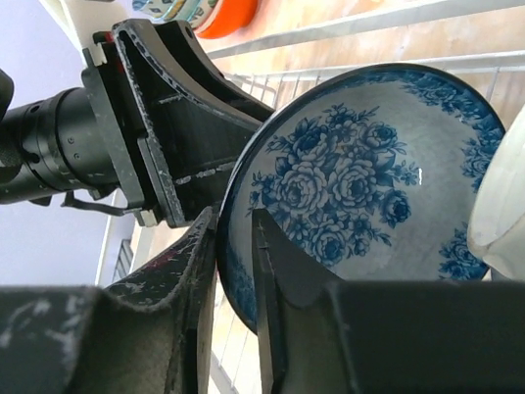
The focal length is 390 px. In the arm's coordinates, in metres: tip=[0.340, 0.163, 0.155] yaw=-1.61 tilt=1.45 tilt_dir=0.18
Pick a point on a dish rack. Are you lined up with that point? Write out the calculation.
Dish rack: at (517, 70)
Spot straight below the gripper: (454, 255)
Error right in the picture ≈ 0.062 m
Error up in the picture ≈ 0.088 m
Picture right, in the arm's axes = (cos(yaw), sin(yaw)) = (cos(-1.61), sin(-1.61)) = (-0.039, -0.999)
Picture up, in the arm's axes = (-sin(yaw), cos(yaw)) = (0.999, -0.039)
Move = error right × picture right + error up × picture up = 0.062 × (-0.039, -0.999) + 0.088 × (0.999, -0.039) = (0.085, -0.065) m
Goal = tip + move = (0.340, 0.163) + (0.085, -0.065) = (0.425, 0.098) m
Length of the move = √(0.085² + (-0.065)²) = 0.107 m
Lined up (within 0.02 m)? 0.107 ≥ 0.02, so no
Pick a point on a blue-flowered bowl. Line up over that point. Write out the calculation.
Blue-flowered bowl: at (367, 169)
Spot straight below the gripper: (454, 255)
Error right in the picture ≈ 0.024 m, ignoring height (the point only appears left of the landing spot because of the viewpoint)
Error up in the picture ≈ 0.023 m
Picture right, in the arm's axes = (cos(yaw), sin(yaw)) = (cos(-1.61), sin(-1.61)) = (-0.039, -0.999)
Picture up, in the arm's axes = (-sin(yaw), cos(yaw)) = (0.999, -0.039)
Move = error right × picture right + error up × picture up = 0.024 × (-0.039, -0.999) + 0.023 × (0.999, -0.039) = (0.022, -0.025) m
Goal = tip + move = (0.340, 0.163) + (0.022, -0.025) = (0.362, 0.138) m
Length of the move = √(0.022² + (-0.025)²) = 0.033 m
Lined up already (within 0.02 m)? 0.033 ≥ 0.02, so no
